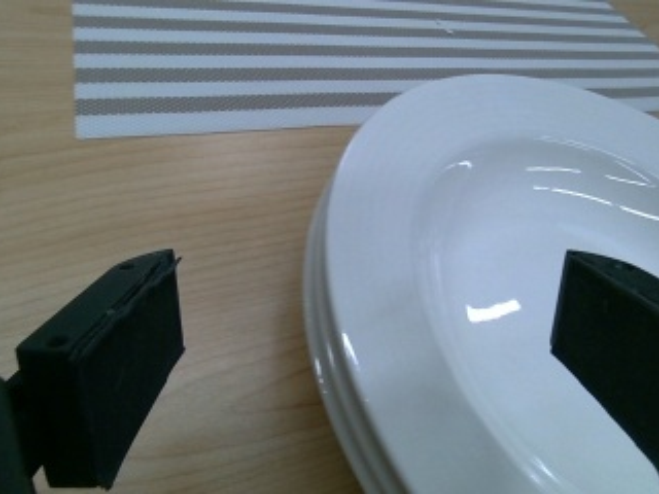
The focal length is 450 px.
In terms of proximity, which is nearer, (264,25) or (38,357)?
(38,357)

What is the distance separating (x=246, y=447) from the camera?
0.435 ft

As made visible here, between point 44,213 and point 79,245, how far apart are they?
2.0cm

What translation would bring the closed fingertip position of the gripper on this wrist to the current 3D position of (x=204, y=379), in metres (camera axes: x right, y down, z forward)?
(-0.049, 0.036, 0.028)

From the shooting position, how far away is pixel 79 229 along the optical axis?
16.1cm

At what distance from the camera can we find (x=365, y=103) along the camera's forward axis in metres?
0.242

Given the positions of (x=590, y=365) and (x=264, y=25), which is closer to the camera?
(x=590, y=365)

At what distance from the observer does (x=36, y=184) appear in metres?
0.167

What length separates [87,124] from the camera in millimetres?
189

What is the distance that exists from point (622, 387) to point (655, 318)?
15 millimetres

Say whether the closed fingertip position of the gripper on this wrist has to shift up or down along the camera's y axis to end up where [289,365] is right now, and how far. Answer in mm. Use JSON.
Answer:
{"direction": "down", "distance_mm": 33}

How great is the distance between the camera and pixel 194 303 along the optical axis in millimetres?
155

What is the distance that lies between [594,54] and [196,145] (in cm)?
32.9

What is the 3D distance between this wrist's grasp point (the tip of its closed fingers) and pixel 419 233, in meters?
0.034

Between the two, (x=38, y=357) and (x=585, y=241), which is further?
(x=585, y=241)

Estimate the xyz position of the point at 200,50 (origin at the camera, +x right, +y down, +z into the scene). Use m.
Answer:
(-0.069, -0.105, 0.236)

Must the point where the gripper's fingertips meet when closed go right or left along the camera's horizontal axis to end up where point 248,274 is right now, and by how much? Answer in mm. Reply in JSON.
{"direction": "left", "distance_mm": 40}

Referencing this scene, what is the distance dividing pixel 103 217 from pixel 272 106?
0.100m

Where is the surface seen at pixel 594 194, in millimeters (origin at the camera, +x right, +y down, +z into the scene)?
(111, -22, 187)

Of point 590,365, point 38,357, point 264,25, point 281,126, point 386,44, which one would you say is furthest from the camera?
point 386,44

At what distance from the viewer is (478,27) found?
331 mm

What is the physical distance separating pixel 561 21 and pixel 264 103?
0.302 m

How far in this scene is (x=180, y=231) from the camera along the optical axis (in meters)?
0.170

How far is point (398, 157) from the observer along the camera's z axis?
0.481 ft

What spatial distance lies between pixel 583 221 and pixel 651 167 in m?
0.036

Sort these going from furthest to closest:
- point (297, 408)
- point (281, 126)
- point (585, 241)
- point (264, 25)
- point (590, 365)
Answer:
point (264, 25)
point (281, 126)
point (585, 241)
point (297, 408)
point (590, 365)

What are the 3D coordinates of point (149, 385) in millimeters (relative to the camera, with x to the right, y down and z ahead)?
(-32, 24, 77)
